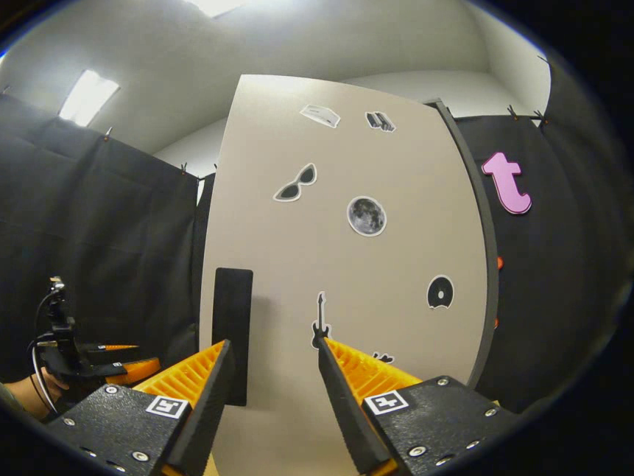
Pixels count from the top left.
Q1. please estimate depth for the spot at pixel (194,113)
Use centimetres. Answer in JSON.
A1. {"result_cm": 169.3}

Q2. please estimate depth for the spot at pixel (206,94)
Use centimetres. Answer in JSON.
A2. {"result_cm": 153.9}

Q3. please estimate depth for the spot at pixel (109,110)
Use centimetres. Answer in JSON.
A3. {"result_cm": 116.1}

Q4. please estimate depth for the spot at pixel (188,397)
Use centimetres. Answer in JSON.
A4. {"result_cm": 6.4}

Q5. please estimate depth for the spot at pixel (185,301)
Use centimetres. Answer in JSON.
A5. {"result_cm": 82.5}

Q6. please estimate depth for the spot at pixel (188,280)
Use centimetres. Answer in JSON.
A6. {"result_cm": 84.5}

